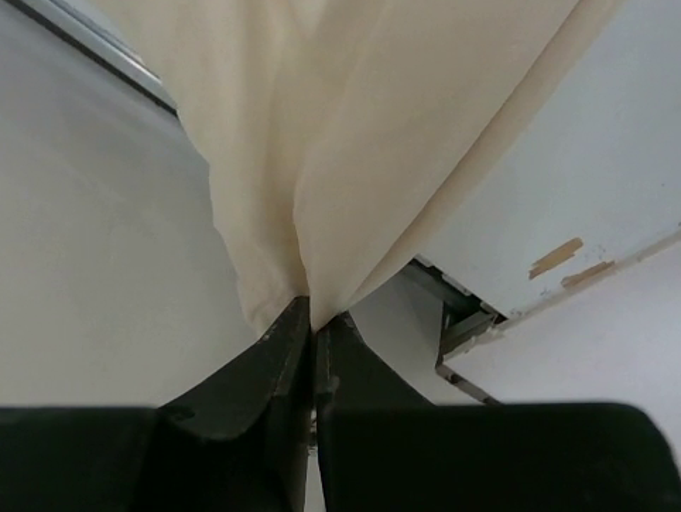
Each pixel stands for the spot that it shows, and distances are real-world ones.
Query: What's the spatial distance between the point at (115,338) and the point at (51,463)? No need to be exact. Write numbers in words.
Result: Twenty centimetres
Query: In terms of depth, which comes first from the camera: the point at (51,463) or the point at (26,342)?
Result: The point at (51,463)
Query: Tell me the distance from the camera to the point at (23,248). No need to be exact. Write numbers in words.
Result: Twenty-two centimetres
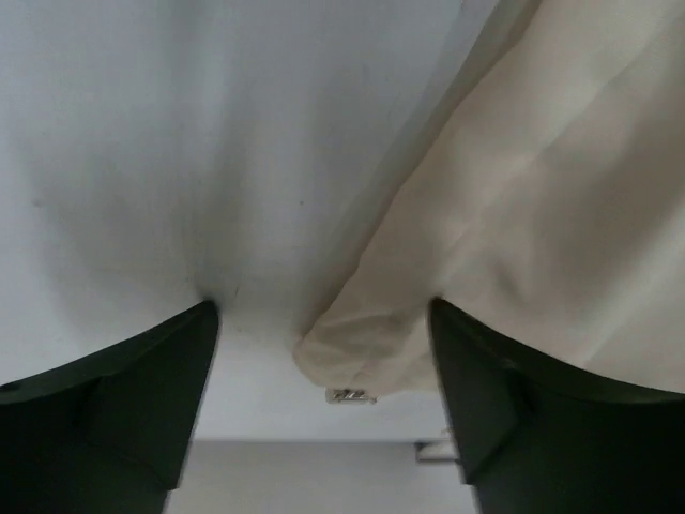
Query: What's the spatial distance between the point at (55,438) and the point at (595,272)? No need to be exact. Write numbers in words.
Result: Fifteen centimetres
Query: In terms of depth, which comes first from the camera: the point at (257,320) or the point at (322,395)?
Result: The point at (257,320)
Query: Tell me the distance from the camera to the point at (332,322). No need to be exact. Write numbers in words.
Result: Fifteen centimetres
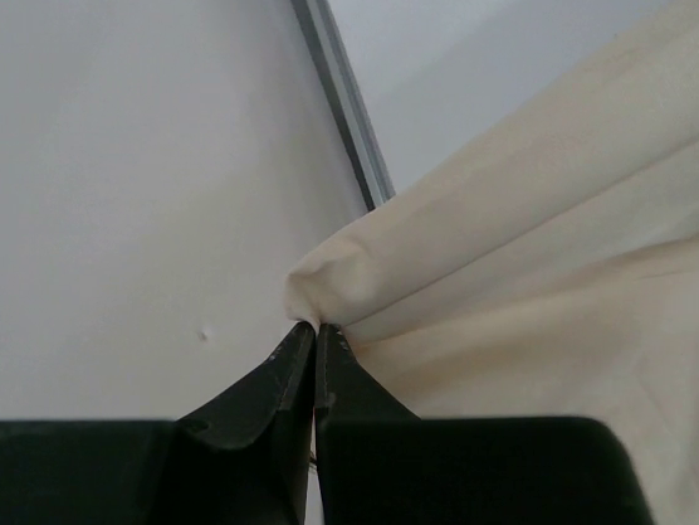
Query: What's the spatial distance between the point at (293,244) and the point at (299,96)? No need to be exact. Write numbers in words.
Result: Fifteen centimetres
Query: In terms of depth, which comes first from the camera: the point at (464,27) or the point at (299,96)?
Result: The point at (464,27)
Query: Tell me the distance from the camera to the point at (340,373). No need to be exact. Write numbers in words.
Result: Ten centimetres
